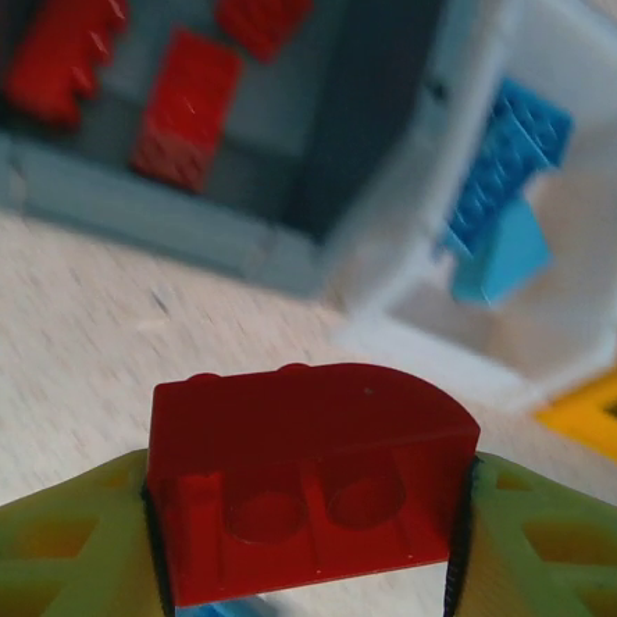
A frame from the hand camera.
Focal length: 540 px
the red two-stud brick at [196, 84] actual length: 65mm
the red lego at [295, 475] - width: 34mm
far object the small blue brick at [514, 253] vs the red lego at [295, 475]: the small blue brick
